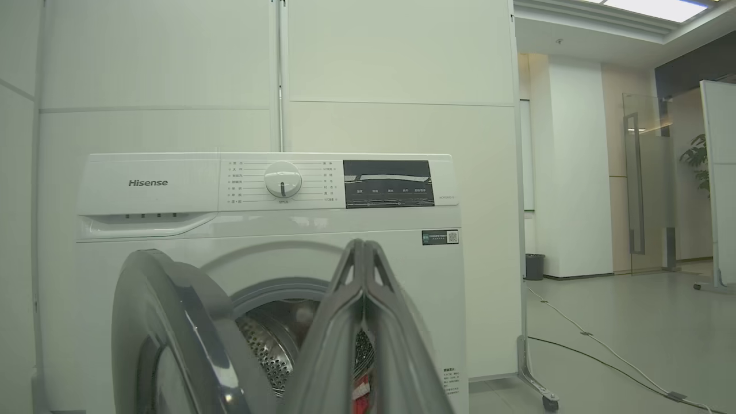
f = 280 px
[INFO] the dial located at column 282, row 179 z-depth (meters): 0.389
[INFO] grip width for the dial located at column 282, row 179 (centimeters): 5.0
